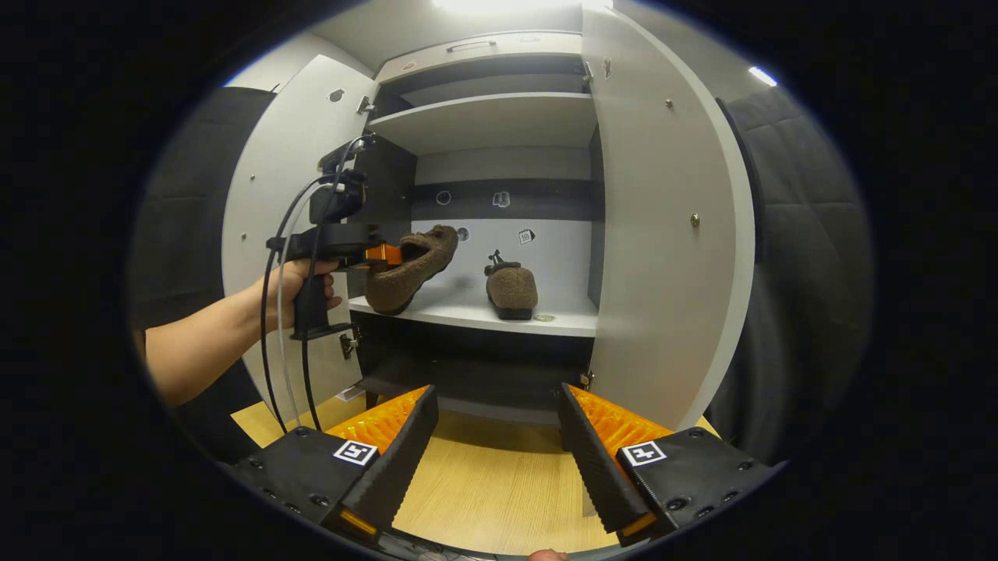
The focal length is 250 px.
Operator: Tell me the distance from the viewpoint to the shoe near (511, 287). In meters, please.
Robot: Roughly 0.377 meters.
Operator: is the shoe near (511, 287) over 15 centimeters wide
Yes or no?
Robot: no
